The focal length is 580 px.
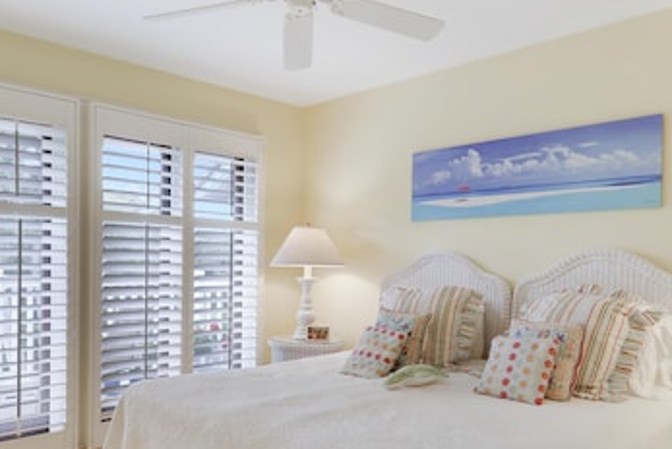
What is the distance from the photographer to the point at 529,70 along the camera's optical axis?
3.65 metres

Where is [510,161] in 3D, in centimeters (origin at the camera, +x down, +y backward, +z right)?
(-37, -368, 107)

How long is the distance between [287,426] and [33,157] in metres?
2.40

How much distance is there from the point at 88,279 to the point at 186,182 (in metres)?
0.97

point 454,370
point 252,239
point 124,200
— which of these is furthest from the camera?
point 252,239

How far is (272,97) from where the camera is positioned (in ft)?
15.7

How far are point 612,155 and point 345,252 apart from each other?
207 centimetres

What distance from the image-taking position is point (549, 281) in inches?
134

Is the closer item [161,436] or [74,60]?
[161,436]

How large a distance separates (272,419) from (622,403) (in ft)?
5.02

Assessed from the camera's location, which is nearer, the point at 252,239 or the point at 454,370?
the point at 454,370

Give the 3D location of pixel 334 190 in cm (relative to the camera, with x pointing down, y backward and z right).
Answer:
(-26, -476, -2)

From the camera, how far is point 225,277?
14.2ft

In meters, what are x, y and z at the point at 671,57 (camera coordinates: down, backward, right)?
(-0.84, -3.14, 1.71)

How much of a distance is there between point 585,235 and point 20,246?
3256 mm

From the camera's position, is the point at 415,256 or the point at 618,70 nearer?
the point at 618,70

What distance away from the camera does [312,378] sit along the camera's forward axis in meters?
2.86

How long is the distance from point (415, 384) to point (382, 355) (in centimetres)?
34

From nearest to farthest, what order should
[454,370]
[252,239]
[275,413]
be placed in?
[275,413] < [454,370] < [252,239]

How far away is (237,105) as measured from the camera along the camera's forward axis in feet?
15.0

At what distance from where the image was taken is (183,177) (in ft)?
13.4

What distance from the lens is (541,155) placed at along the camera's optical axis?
11.6 ft

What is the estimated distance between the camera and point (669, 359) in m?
2.78
